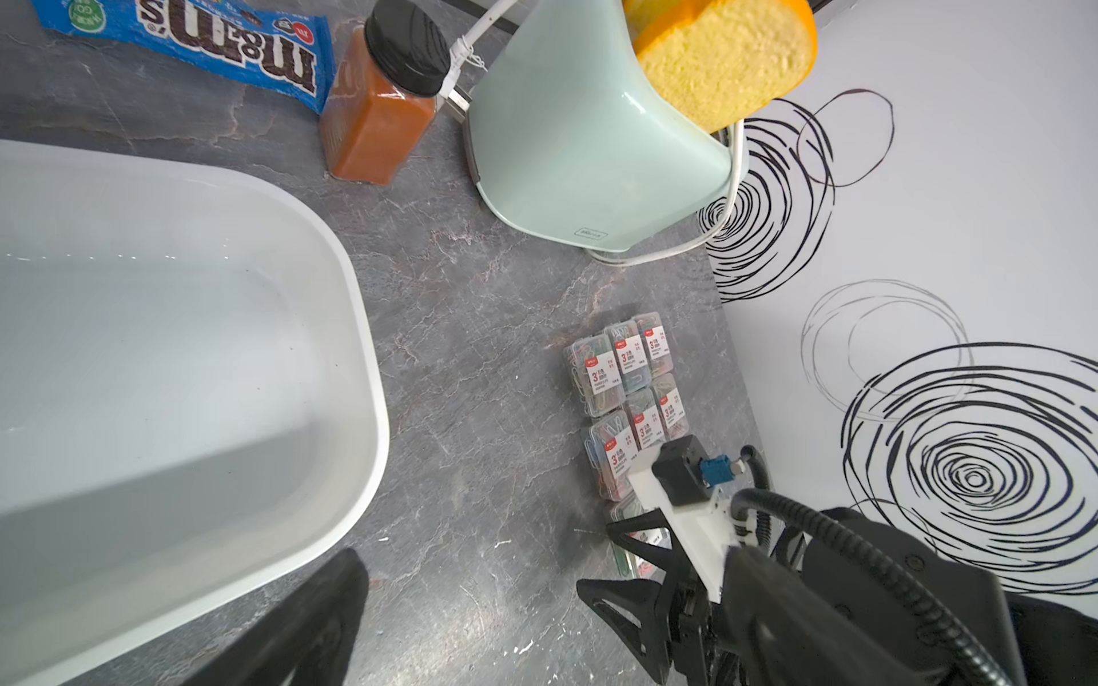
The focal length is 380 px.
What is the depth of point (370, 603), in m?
0.23
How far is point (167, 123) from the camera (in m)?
0.21
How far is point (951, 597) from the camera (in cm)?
15.7
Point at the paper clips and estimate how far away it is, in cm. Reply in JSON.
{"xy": [631, 356], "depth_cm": 41.0}
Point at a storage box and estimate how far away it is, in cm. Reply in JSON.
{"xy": [374, 386], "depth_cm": 19.1}
